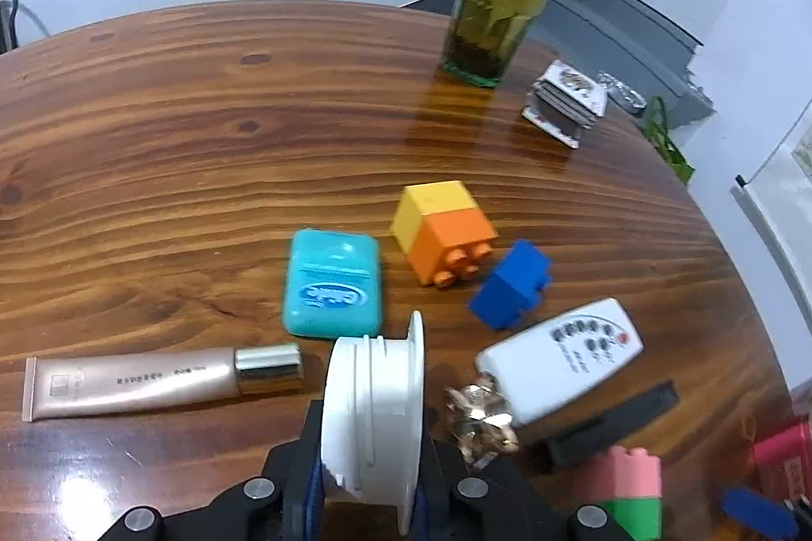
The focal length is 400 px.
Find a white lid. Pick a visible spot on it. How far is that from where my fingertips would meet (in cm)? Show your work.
Where the fingertips would meet: at (358, 414), depth ~ 13.1 cm
White lid: at (372, 426), depth ~ 8.6 cm
Ahead = object depth - fingertip depth = 8.6 - 13.1 = -4.5 cm
Right of the fingertips ~ 0.3 cm
Down from the fingertips ~ -0.9 cm
Distance = sqrt(ahead**2 + right**2 + down**2) = sqrt((-4.5)**2 + 0.3**2 + (-0.9)**2) = 4.6 cm
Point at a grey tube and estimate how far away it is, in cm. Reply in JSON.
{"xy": [103, 385], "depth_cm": 12.9}
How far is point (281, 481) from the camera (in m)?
0.083
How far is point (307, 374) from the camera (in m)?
0.159
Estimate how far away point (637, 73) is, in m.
0.898
